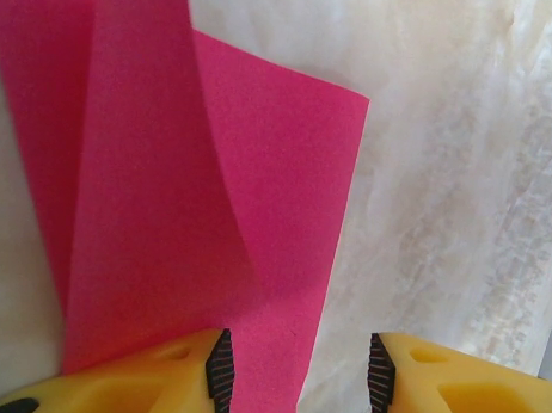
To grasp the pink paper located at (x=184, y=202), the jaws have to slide left.
